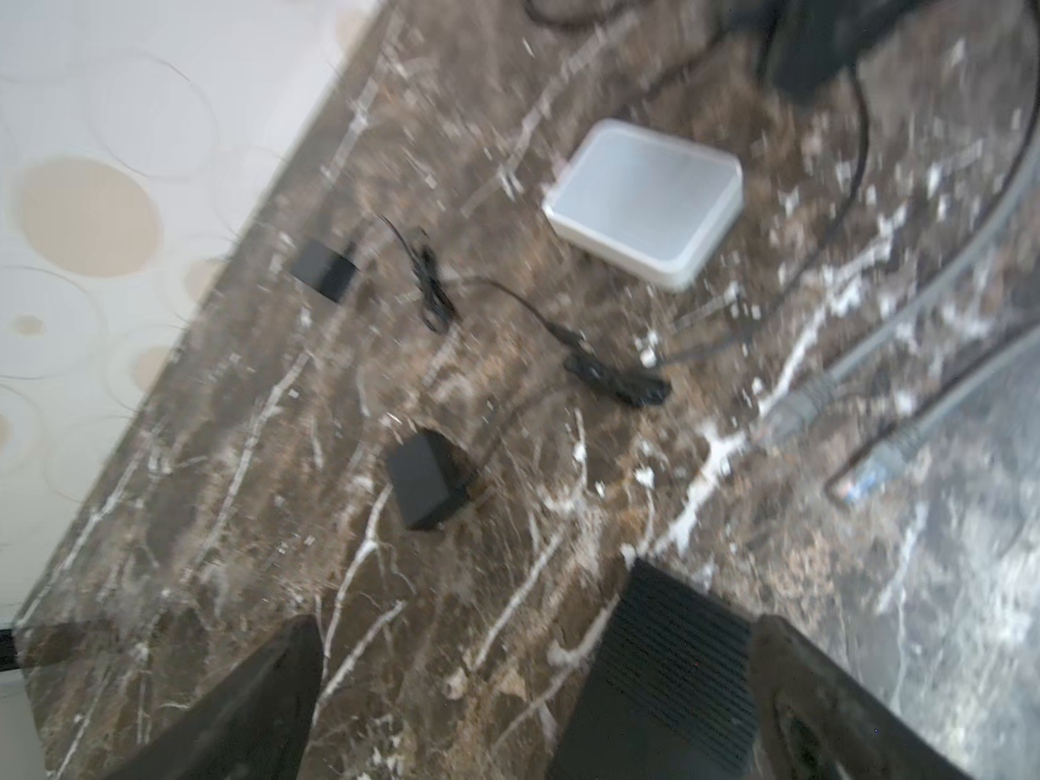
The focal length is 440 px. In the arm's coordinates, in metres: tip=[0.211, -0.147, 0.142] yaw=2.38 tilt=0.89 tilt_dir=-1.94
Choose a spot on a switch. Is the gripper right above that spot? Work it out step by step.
Switch: pixel (662, 675)
Going straight down, the gripper lands at: (643, 597)
Error right in the image ≈ 0.005 m
Error up in the image ≈ -0.027 m
Image right, in the arm's axes = (cos(yaw), sin(yaw)) = (cos(2.38), sin(2.38)) = (-0.724, 0.690)
Image up, in the arm's axes = (-sin(yaw), cos(yaw)) = (-0.690, -0.724)
Move = error right × image right + error up × image up = 0.005 × (-0.724, 0.690) + (-0.027) × (-0.690, -0.724) = (0.015, 0.023) m
Target = tip + move = (0.211, -0.147) + (0.015, 0.023) = (0.226, -0.124) m
Length of the move = √(0.015² + 0.023²) = 0.027 m
Lined up (within 0.02 m)? 0.027 ≥ 0.02, so no
